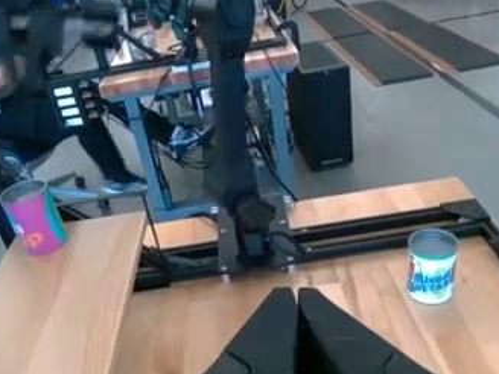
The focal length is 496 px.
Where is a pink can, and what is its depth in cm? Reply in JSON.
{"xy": [32, 213], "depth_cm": 64.1}
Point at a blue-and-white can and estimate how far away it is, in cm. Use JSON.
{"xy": [433, 262], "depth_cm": 65.0}
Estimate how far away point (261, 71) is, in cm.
190.6
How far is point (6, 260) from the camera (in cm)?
67.4
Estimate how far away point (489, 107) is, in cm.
319.5
